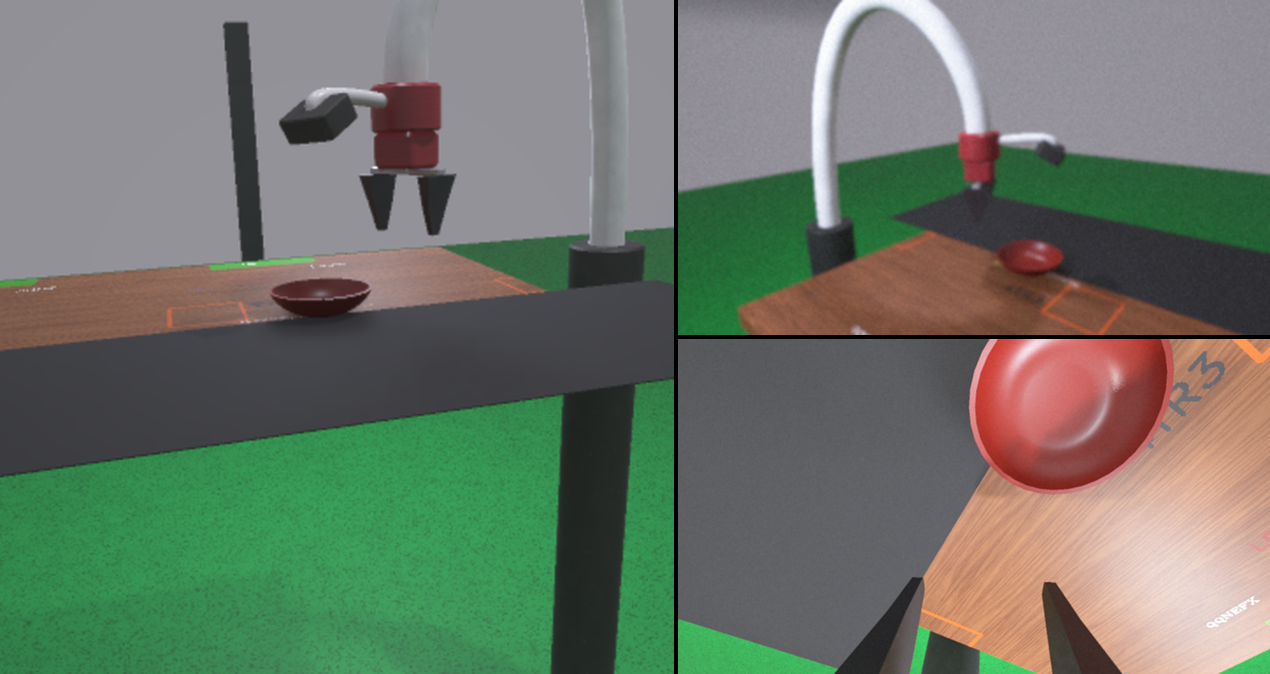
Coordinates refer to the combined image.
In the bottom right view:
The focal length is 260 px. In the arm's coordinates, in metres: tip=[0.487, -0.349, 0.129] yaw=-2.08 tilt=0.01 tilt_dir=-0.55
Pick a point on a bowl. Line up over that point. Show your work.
Bowl: pixel (1068, 408)
Where the gripper would land: (985, 513)
Gap right in the picture ~ 0.048 m
Gap up in the picture ~ 0.077 m
Picture right, in the arm's axes = (cos(yaw), sin(yaw)) = (cos(-2.08), sin(-2.08)) = (-0.487, -0.873)
Picture up, in the arm's axes = (-sin(yaw), cos(yaw)) = (0.873, -0.487)
Move = gap right * picture right + gap up * picture up = 0.048 * (-0.487, -0.873) + 0.077 * (0.873, -0.487) = (0.044, -0.079) m
Target = tip + move = (0.487, -0.349) + (0.044, -0.079) = (0.531, -0.428) m
Length of the move = sqrt(0.044**2 + (-0.079)**2) = 0.090 m
Already lined up (within 0.02 m)? 0.090 >= 0.02, so no
